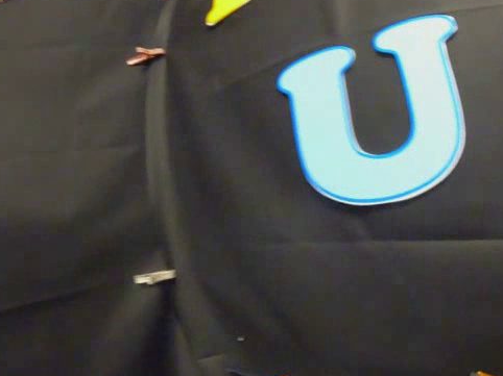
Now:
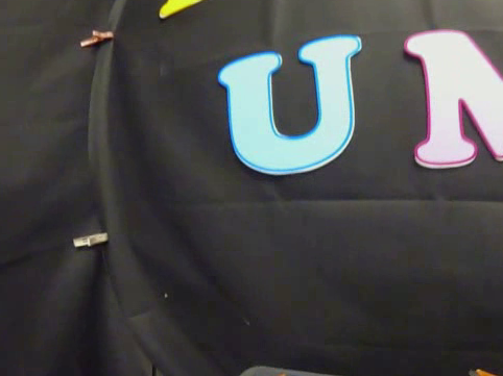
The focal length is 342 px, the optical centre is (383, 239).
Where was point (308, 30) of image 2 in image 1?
[381, 15]
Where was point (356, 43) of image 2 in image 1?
[448, 23]
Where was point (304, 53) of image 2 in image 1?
[381, 42]
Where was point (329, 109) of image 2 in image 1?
[425, 113]
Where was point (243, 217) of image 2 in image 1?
[324, 259]
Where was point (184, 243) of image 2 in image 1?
[255, 287]
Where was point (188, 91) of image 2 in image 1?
[247, 105]
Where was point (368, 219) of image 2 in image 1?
[491, 265]
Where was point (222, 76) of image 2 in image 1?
[283, 82]
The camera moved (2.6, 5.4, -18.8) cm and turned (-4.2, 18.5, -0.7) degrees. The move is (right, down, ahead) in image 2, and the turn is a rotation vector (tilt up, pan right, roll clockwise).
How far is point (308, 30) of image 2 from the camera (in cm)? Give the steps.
Same point in image 1: (381, 15)
Lens distortion: too large to triangulate
Depth ≈ 57.4 cm
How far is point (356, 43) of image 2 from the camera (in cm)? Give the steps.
Same point in image 1: (448, 23)
Lens distortion: too large to triangulate
Depth ≈ 57.1 cm
